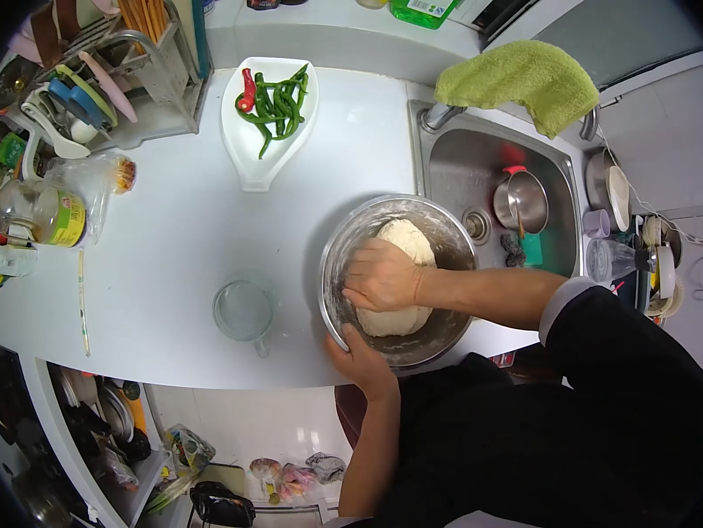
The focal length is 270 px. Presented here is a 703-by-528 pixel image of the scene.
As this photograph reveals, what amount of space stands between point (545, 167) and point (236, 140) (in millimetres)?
889

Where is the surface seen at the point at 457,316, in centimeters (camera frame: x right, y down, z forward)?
(17.2, 8.5, 41.2)

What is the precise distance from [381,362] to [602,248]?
0.867 m

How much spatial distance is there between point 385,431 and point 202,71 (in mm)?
616

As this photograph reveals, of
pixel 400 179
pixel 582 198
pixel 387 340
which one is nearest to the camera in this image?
pixel 387 340

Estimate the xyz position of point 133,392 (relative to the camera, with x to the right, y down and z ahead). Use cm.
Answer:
(-101.9, 59.0, 84.2)

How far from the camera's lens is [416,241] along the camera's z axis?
1.366 ft

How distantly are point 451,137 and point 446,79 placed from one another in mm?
362

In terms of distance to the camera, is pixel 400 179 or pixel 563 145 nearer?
pixel 400 179

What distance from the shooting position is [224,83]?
391 mm

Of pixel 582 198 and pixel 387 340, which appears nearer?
pixel 387 340

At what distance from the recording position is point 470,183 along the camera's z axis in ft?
2.422

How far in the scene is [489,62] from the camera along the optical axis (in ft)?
0.878

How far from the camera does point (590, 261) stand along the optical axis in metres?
0.645

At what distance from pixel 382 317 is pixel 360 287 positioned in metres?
0.066

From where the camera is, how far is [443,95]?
0.381 m

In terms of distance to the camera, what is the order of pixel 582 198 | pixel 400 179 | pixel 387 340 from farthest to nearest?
pixel 582 198 > pixel 400 179 > pixel 387 340

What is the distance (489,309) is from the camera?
297mm

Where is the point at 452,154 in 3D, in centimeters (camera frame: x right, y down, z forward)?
(29.1, -31.7, 70.2)

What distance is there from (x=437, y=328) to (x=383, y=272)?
151 mm

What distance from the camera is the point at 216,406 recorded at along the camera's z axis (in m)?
1.124

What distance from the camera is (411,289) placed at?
36.8 centimetres
